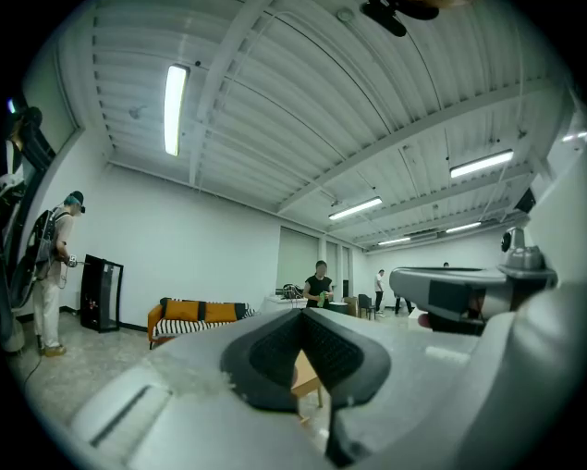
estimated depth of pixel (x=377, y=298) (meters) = 4.139
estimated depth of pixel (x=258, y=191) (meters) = 2.830
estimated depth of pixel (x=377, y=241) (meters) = 4.479
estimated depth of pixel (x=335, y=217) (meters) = 2.952
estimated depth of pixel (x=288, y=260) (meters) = 3.494
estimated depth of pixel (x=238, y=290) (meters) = 2.511
